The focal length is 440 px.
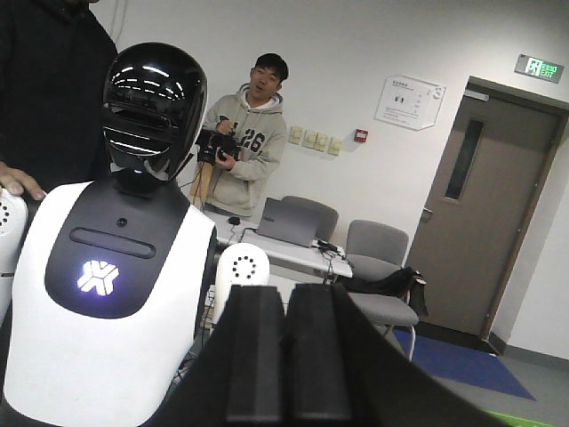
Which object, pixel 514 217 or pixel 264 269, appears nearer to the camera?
pixel 264 269

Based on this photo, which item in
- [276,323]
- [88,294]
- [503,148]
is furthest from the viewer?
[503,148]

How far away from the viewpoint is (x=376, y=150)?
3487 mm

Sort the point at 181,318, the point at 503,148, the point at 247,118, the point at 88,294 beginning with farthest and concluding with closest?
the point at 503,148
the point at 247,118
the point at 181,318
the point at 88,294

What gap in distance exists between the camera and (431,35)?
11.038 feet

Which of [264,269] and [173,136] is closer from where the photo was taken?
[173,136]

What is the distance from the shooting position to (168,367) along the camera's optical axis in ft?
2.41

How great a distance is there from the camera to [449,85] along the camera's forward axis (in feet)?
11.25

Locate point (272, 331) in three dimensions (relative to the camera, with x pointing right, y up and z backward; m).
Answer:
(-0.002, -0.028, -0.095)

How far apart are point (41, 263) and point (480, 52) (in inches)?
139.23

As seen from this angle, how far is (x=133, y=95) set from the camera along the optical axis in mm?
672

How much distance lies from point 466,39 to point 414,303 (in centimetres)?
204.2

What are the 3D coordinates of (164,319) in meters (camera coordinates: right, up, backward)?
(-0.185, -0.188, -0.691)

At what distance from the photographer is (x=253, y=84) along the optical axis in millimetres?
2460

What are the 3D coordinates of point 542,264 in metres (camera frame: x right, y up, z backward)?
(2.117, -0.527, -3.595)

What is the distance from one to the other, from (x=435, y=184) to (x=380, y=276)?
115.5cm

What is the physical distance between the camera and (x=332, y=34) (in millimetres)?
3339

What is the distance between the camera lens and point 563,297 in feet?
11.92

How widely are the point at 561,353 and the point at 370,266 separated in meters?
2.00

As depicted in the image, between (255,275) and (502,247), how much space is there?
3.75m

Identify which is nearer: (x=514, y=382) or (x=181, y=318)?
(x=181, y=318)

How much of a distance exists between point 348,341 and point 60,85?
1256mm

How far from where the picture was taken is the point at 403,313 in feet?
9.08
